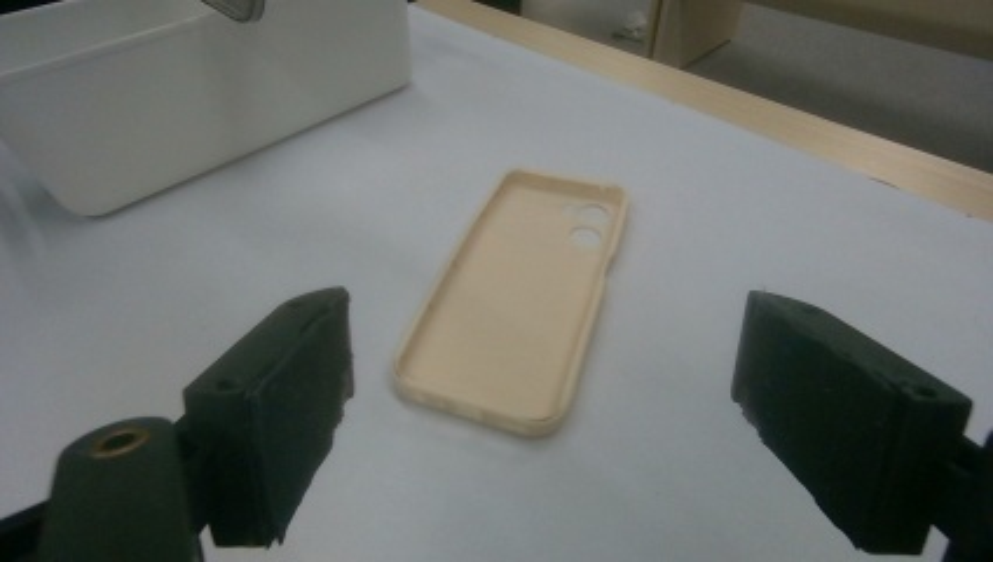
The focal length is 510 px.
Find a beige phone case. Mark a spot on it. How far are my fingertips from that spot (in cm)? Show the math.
Where the fingertips would meet: at (536, 310), depth ≈ 11.2 cm
Beige phone case: at (516, 305), depth ≈ 26.0 cm
Ahead = object depth − fingertip depth = 26.0 − 11.2 = 14.8 cm
Right of the fingertips ≈ 0.2 cm
Down from the fingertips ≈ 0.6 cm
Distance = √(ahead² + right² + down²) = √(14.8² + 0.2² + 0.6²) = 14.8 cm
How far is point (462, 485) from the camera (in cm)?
20.0
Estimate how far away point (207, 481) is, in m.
0.066
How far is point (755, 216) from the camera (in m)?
0.301
